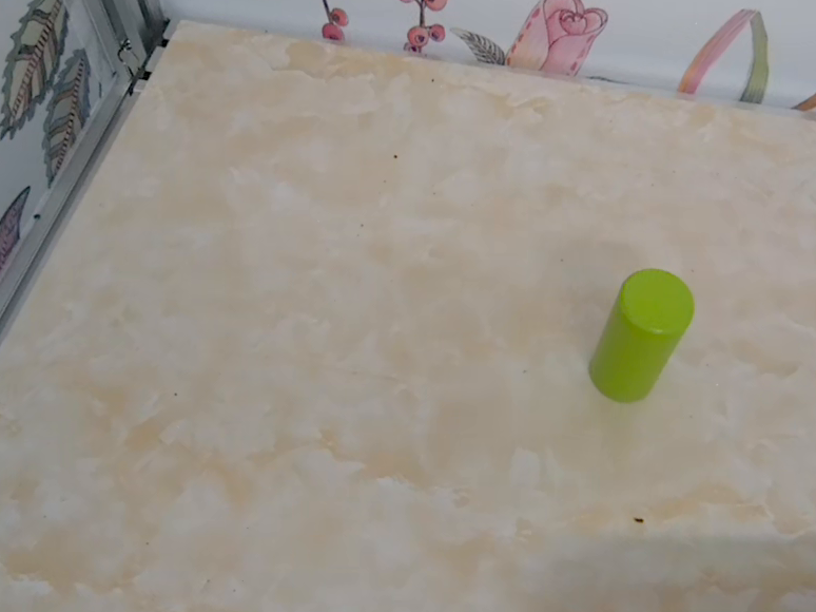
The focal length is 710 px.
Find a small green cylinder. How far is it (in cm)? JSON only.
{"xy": [655, 302], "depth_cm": 27.8}
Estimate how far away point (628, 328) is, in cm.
28.0
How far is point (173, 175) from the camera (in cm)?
38.5
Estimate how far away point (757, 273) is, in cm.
35.6
